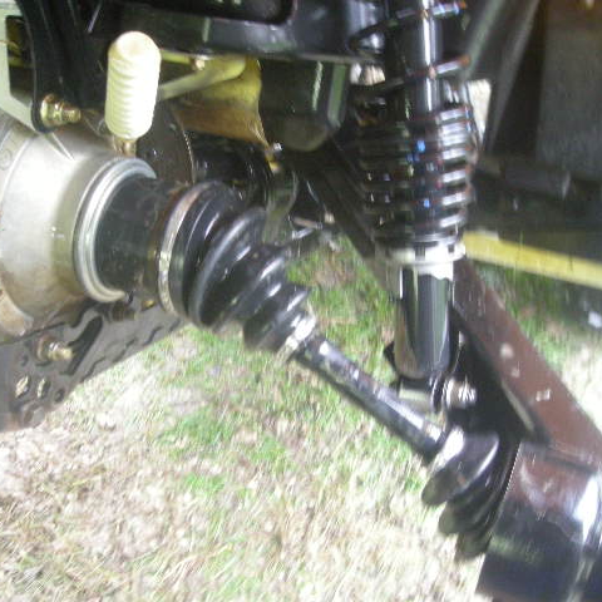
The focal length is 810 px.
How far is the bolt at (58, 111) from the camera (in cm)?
55.5
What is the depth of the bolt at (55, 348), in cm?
60.5
